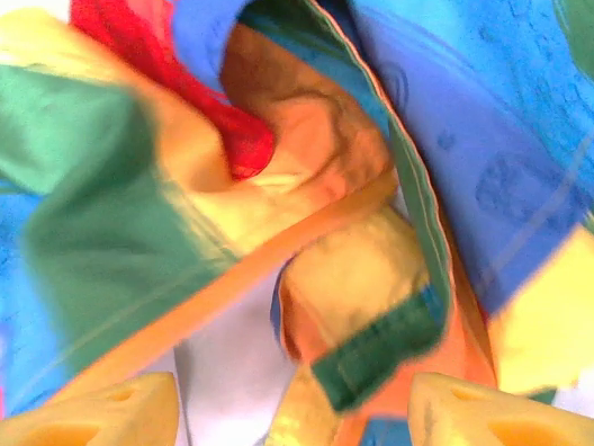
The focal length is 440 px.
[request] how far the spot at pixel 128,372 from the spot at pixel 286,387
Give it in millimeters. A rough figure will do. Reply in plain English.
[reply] From the spot at pixel 128,372 to the spot at pixel 286,387 it is 75 millimeters.
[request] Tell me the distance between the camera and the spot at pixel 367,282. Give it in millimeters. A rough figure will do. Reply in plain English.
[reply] The camera sees the spot at pixel 367,282 at a depth of 149 millimeters.
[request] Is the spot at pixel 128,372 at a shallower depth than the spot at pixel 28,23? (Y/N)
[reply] Y
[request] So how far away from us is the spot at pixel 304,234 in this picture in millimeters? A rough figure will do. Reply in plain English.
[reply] In camera coordinates, the spot at pixel 304,234 has a depth of 147 millimeters.
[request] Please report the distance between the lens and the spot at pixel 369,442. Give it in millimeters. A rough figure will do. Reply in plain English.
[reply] In this image, the depth of the spot at pixel 369,442 is roughly 167 millimeters.
